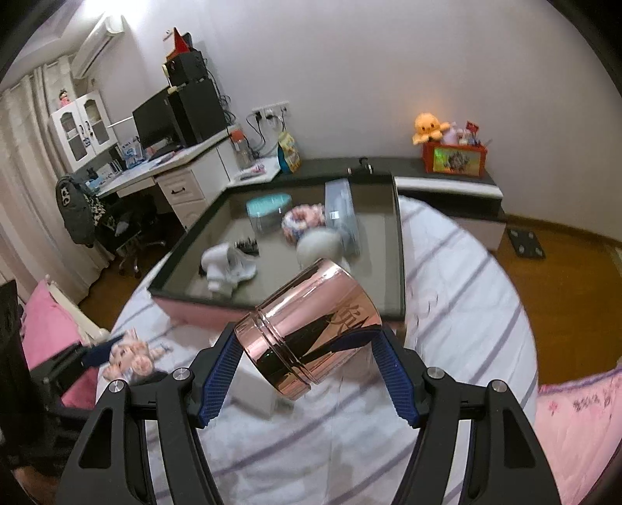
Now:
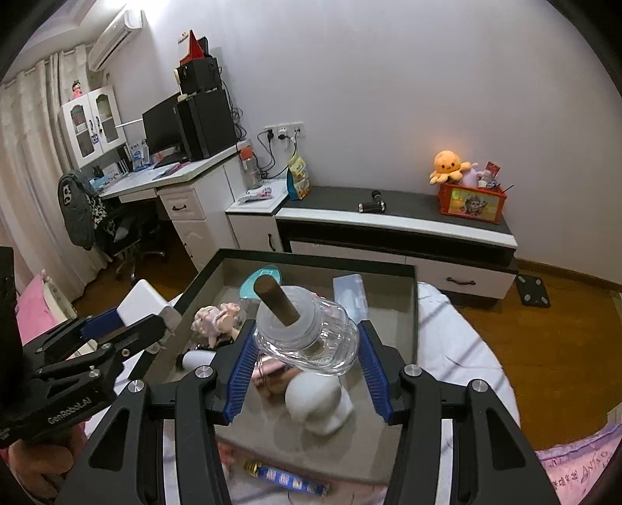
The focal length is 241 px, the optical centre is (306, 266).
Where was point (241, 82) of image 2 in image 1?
[226, 70]
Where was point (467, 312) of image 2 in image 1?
hidden
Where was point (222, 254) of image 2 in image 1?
[227, 193]
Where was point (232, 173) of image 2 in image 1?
[226, 155]
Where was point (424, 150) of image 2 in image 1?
[404, 116]
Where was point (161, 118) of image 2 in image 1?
[151, 114]
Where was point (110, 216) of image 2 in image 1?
[109, 213]
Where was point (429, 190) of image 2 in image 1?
[414, 153]
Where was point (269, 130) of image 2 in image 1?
[257, 112]
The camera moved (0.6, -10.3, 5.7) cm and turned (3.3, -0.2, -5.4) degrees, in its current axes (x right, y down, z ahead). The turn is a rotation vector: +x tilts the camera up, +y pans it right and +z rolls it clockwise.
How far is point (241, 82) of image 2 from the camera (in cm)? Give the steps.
In image 1: (226, 70)
Lens distortion: too large to triangulate
Depth by eye ≈ 105.1 cm
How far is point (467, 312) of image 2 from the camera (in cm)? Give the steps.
In image 1: hidden, so can't triangulate
Depth by eye ≈ 100.7 cm
